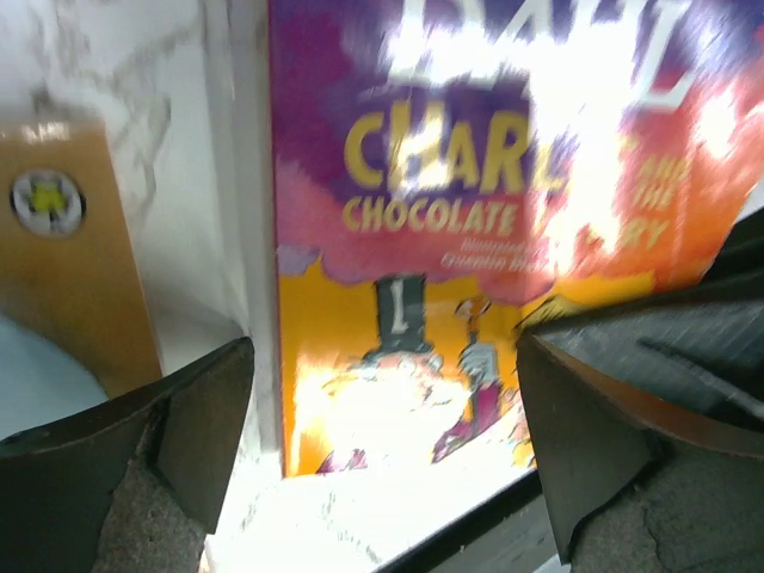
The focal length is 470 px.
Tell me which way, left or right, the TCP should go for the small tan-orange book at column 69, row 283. It's left for the small tan-orange book at column 69, row 283.
